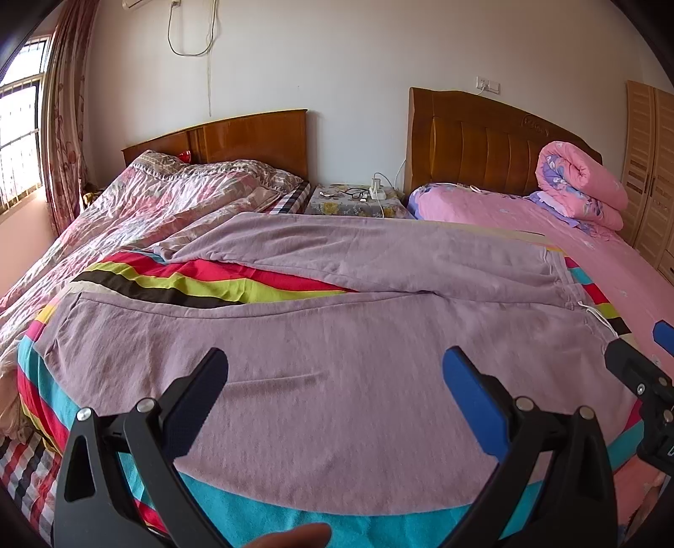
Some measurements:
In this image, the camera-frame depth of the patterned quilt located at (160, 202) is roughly 1.189m.
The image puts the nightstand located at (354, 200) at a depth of 1.320m.
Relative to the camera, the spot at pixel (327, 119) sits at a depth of 1.374m.
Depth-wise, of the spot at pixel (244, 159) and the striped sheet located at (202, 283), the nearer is the striped sheet located at (202, 283).
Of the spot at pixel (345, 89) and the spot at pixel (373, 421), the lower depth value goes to the spot at pixel (373, 421).
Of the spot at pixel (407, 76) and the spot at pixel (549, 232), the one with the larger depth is the spot at pixel (407, 76).
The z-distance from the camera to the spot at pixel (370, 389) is 0.232m.
